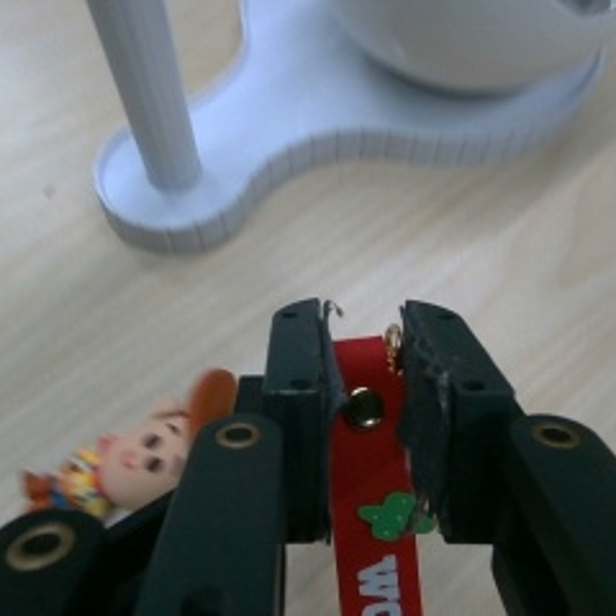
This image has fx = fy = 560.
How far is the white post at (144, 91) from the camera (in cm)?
16.4
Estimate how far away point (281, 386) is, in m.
0.076
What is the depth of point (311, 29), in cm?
23.4
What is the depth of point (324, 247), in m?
0.204
